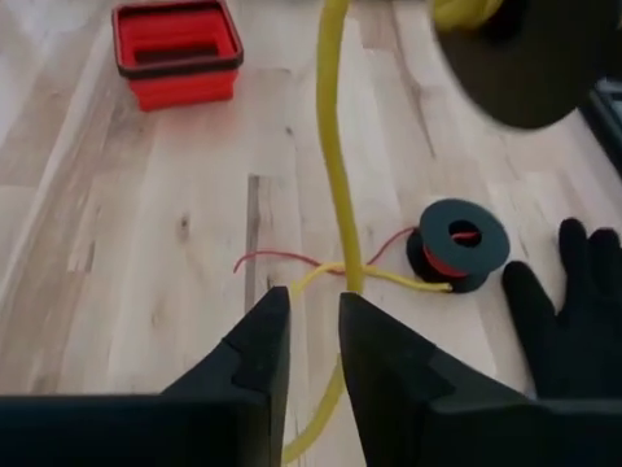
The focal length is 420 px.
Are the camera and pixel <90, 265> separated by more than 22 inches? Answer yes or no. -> no
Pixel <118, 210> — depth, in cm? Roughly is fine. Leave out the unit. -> 34
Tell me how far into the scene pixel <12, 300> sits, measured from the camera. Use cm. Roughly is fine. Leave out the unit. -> 28
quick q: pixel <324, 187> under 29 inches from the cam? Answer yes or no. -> yes
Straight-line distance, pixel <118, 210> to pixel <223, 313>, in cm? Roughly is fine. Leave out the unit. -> 13
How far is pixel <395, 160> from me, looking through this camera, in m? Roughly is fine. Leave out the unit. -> 0.40
